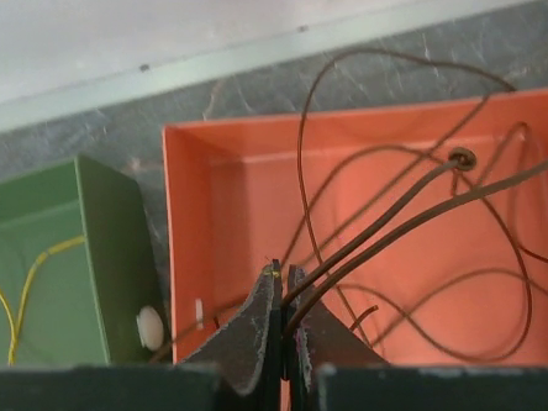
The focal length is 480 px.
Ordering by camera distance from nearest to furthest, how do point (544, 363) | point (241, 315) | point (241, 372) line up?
1. point (241, 372)
2. point (241, 315)
3. point (544, 363)

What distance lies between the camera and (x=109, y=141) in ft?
1.017

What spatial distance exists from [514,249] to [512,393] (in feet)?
0.821

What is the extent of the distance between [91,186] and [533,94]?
0.213 meters

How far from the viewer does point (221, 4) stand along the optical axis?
0.920ft

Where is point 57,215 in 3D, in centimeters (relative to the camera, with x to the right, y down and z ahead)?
(-13.4, 0.6, 30.2)

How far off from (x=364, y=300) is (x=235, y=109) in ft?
0.454

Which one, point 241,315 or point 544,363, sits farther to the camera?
point 544,363

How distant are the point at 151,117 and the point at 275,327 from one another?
23.9cm

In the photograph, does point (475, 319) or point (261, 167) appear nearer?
point (475, 319)

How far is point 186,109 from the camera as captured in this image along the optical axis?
30.5cm

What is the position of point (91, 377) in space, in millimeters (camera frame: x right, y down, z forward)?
(-13, 12, 34)

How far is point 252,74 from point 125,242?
128 millimetres

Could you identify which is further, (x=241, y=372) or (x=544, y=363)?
(x=544, y=363)

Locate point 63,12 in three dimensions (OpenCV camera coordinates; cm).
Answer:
(-11.4, -10.4, 26.5)

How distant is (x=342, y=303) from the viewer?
266 millimetres

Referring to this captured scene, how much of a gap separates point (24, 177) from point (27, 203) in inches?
1.57

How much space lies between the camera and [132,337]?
0.782 ft

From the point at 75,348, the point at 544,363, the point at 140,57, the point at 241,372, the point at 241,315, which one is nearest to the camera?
the point at 241,372

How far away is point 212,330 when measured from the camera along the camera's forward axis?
0.875 ft

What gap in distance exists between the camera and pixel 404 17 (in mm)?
293

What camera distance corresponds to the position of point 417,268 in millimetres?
262

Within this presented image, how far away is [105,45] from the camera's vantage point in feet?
0.990
